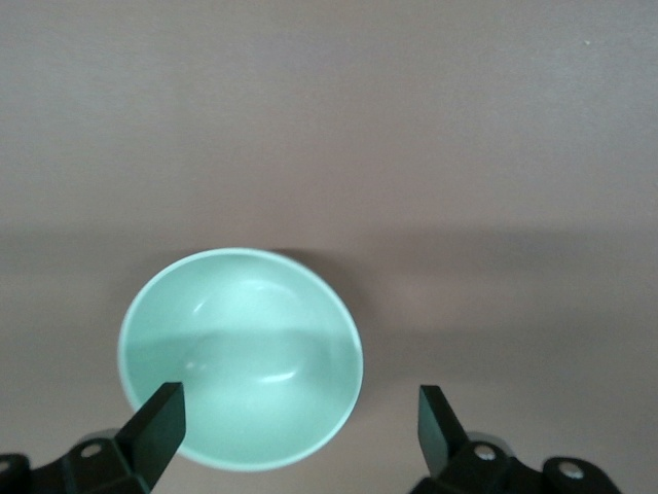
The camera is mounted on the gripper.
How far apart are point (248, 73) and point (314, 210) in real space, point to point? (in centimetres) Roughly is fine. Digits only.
9
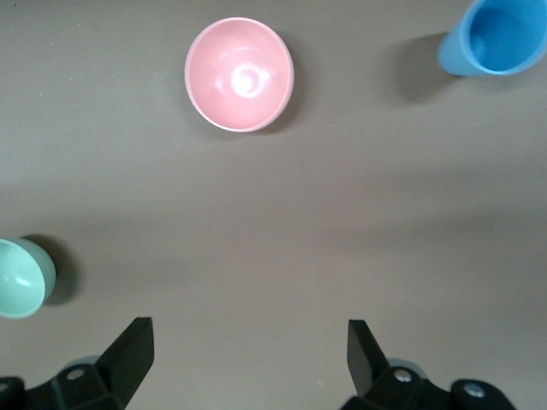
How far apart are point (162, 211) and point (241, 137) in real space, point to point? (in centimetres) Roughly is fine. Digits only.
17
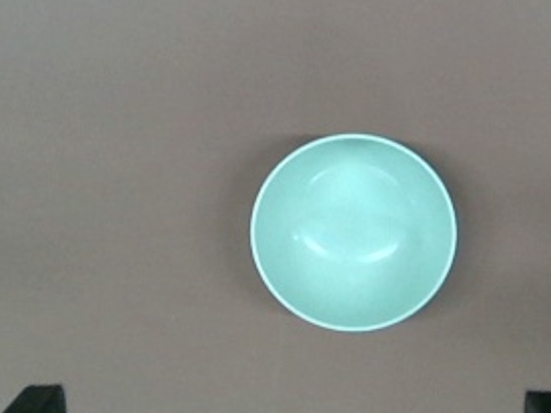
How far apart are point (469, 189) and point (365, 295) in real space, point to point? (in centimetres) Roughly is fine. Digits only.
10
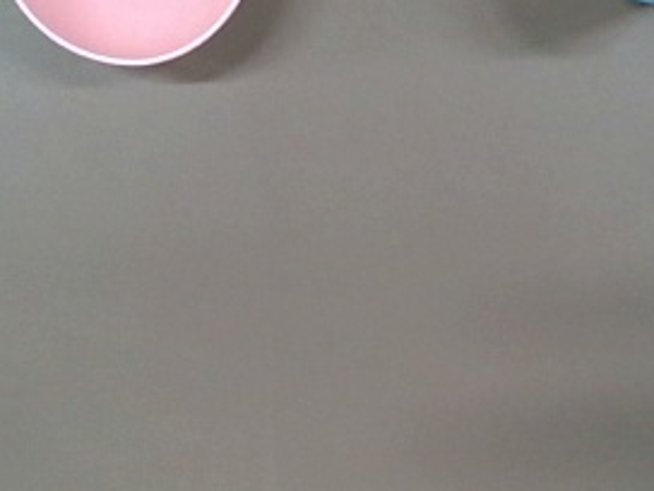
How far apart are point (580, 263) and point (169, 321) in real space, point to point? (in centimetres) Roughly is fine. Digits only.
25
